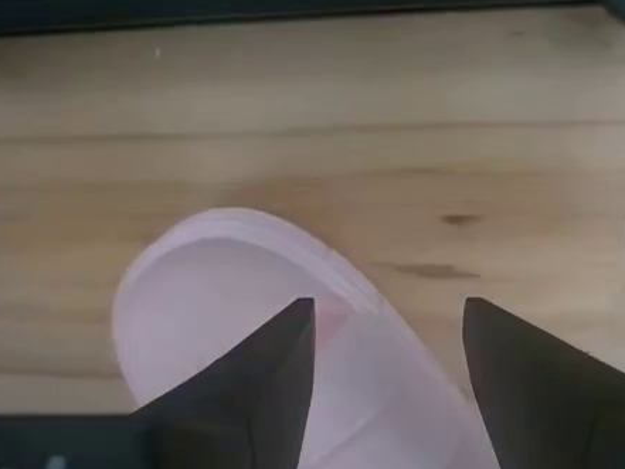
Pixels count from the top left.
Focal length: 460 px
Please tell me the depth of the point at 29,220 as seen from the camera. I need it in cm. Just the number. 18
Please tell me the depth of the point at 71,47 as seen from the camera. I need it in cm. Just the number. 16
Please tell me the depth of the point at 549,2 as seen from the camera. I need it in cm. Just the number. 12
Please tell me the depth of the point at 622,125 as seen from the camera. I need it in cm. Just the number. 13
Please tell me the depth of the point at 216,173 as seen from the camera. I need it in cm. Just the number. 16
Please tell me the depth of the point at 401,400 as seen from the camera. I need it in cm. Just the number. 17
